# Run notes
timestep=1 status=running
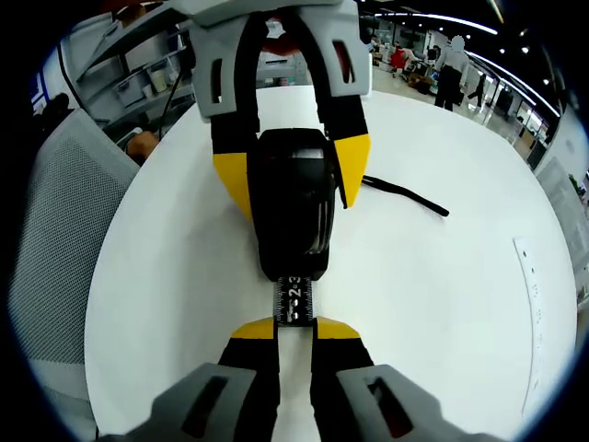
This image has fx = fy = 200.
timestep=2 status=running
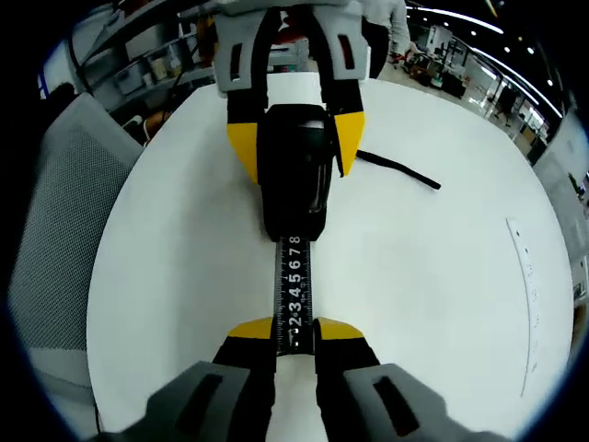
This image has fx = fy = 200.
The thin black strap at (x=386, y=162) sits 19 cm from the camera.
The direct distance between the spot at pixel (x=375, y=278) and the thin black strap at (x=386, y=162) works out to 13 cm.
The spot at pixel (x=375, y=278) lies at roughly 14 cm from the camera.
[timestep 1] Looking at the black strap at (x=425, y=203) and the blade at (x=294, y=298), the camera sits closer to the blade.
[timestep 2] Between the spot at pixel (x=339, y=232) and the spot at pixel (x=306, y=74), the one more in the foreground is the spot at pixel (x=339, y=232).
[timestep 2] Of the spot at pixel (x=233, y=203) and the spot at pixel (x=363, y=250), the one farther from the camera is the spot at pixel (x=233, y=203).
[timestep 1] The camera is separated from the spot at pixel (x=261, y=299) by 13 cm.
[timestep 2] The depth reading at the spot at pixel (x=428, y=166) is 20 cm.
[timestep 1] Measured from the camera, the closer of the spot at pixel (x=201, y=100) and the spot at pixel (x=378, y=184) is the spot at pixel (x=201, y=100).
